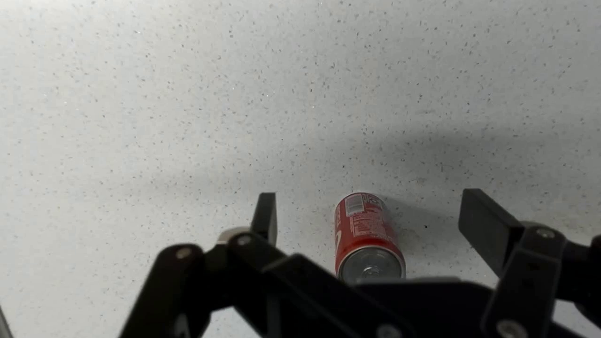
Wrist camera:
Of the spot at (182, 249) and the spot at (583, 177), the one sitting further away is the spot at (583, 177).
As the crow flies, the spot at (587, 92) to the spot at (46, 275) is 63 cm.
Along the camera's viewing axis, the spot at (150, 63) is 34 cm out.
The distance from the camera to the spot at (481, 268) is 38 cm.
